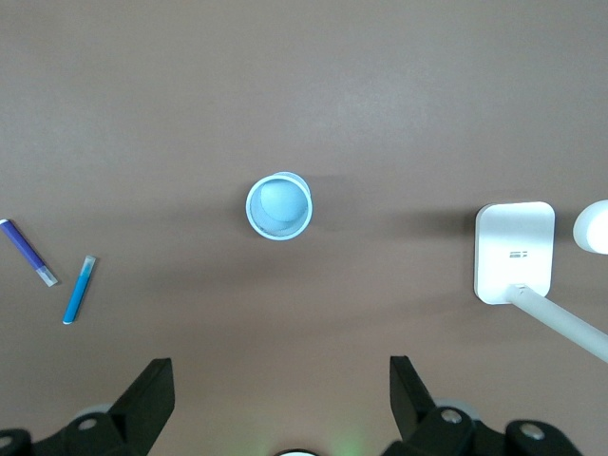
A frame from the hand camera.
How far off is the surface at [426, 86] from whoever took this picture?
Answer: 0.548 m
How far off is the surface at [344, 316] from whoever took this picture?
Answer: 0.636 m
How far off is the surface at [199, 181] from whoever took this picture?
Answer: 0.589 m
